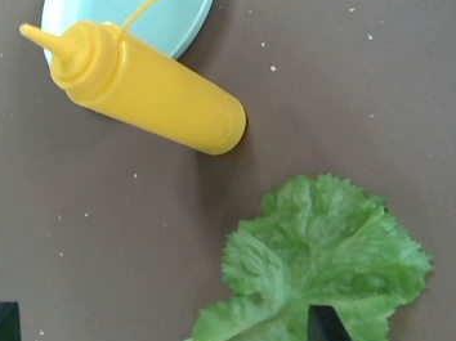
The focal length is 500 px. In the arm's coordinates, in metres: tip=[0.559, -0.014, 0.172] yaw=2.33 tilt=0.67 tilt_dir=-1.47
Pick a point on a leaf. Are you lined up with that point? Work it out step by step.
Leaf: pixel (314, 282)
Spot straight below the gripper: (331, 296)
Gap right in the picture: about -0.007 m
Gap up in the picture: about 0.009 m
Picture right, in the arm's axes = (cos(yaw), sin(yaw)) = (cos(2.33), sin(2.33)) = (-0.688, 0.725)
Picture up, in the arm's axes = (-sin(yaw), cos(yaw)) = (-0.725, -0.688)
Move = gap right * picture right + gap up * picture up = -0.007 * (-0.688, 0.725) + 0.009 * (-0.725, -0.688) = (-0.002, -0.011) m
New position = tip + move = (0.559, -0.014) + (-0.002, -0.011) = (0.557, -0.025) m
Length of the move = sqrt((-0.002)^2 + (-0.011)^2) = 0.011 m
Lined up (within 0.02 m)? 0.011 < 0.02, so yes
